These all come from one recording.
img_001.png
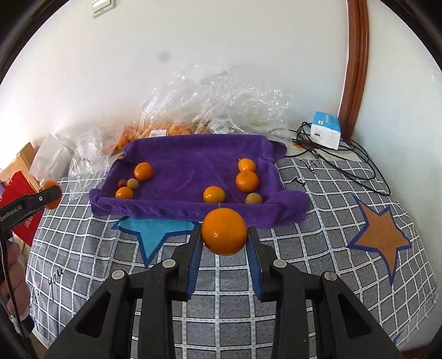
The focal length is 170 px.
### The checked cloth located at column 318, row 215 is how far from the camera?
24.7 cm

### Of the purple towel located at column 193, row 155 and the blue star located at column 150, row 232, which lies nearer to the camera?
the blue star

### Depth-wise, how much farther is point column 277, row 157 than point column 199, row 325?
20.7 cm

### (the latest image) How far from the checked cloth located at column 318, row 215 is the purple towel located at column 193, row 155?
28.8 cm

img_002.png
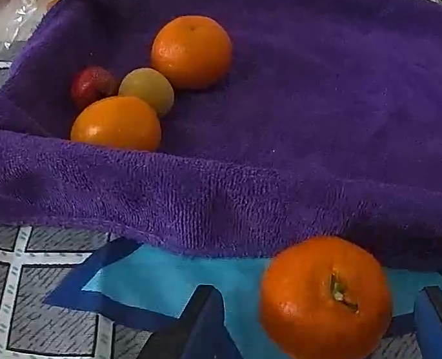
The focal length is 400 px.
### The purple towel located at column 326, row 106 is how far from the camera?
19.8 cm

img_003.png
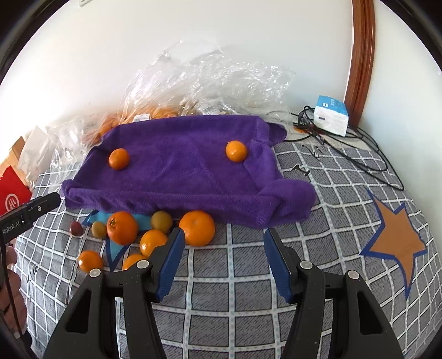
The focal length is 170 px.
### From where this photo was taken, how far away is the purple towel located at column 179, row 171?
25.6 cm

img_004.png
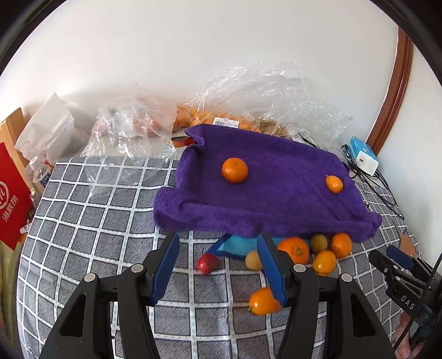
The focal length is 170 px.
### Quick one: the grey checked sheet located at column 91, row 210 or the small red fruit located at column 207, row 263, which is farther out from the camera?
the grey checked sheet

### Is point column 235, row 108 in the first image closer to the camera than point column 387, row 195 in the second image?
no

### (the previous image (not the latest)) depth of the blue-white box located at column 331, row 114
31.3 cm

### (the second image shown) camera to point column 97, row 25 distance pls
20.7 cm

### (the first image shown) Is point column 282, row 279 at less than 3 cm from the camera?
no

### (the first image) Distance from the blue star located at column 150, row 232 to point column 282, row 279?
24.0 cm

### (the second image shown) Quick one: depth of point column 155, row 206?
13.2 cm

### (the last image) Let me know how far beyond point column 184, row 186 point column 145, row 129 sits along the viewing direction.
6.9 cm

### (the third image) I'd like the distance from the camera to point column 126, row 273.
6.4 cm

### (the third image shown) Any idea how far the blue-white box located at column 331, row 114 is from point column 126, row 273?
44.2 cm

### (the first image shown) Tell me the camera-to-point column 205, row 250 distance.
22.9 cm

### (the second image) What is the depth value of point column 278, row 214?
12.8 cm

